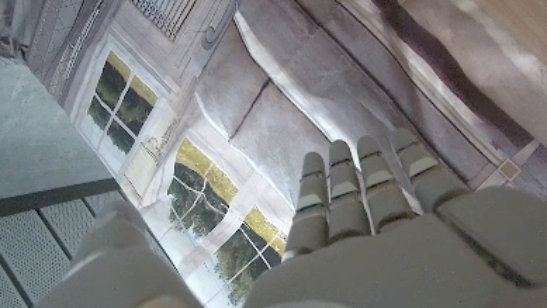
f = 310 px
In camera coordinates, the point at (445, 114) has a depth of 495 millimetres.
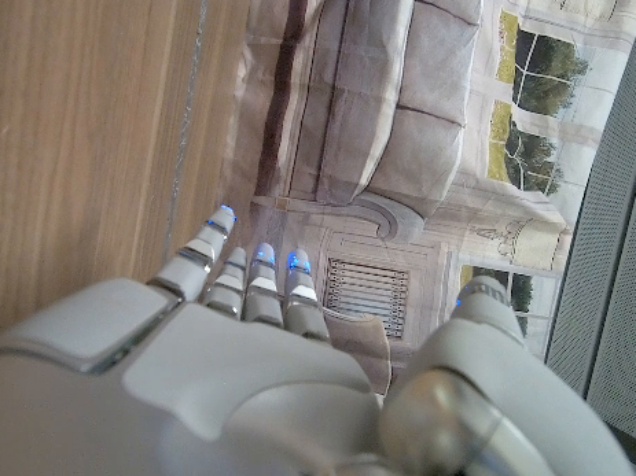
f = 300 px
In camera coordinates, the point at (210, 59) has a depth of 399 millimetres.
